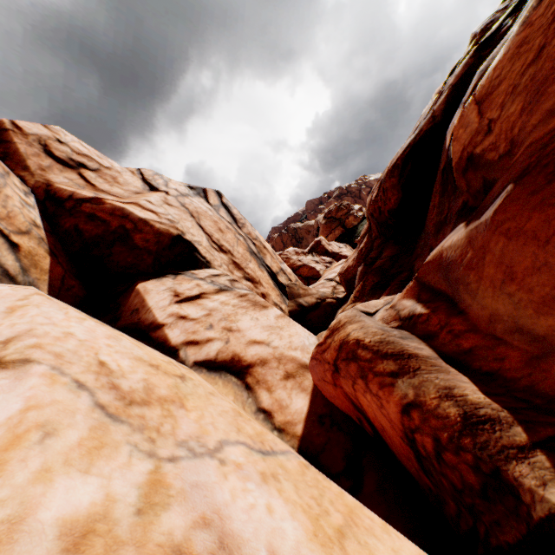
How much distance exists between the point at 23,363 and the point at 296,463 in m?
3.49

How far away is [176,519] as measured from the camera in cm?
223

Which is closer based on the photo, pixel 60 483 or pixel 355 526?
pixel 60 483

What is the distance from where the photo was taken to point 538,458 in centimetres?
256

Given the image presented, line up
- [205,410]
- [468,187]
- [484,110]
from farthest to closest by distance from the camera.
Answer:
[468,187] > [484,110] > [205,410]

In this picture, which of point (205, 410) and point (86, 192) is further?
point (86, 192)

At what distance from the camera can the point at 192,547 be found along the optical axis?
205cm

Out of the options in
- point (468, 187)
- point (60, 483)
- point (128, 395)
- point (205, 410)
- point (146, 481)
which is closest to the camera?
point (60, 483)

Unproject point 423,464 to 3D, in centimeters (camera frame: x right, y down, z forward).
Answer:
(209, 267, 397)

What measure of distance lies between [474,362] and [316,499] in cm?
296

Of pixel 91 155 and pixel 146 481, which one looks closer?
pixel 146 481

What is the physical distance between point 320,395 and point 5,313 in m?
6.09

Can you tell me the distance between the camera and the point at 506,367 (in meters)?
3.75

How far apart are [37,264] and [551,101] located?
12.8 metres

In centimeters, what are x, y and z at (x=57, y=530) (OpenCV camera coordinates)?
(-145, 166, 183)

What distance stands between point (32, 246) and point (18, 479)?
31.9 ft

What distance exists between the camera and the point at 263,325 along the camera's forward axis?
9148mm

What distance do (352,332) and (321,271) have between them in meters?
27.5

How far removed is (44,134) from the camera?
41.3ft

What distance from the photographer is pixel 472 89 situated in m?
6.54

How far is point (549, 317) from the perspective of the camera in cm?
321

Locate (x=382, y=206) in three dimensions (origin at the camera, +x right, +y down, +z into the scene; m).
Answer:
(4.55, -3.05, 11.99)

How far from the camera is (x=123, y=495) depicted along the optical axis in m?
2.26
